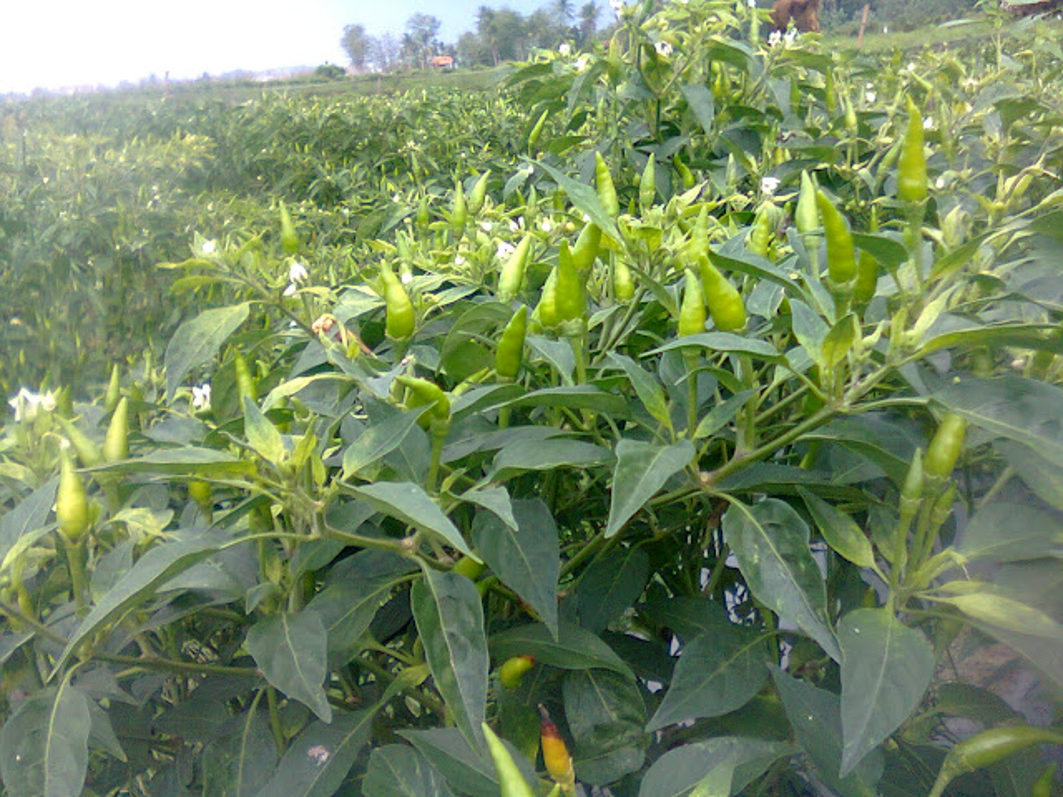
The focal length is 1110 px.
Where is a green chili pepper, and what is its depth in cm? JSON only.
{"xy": [912, 160], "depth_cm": 42.5}
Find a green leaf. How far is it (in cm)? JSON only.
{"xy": [454, 646], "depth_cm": 38.8}
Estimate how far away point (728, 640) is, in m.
0.451
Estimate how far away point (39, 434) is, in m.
0.485
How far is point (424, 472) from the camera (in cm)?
43.6
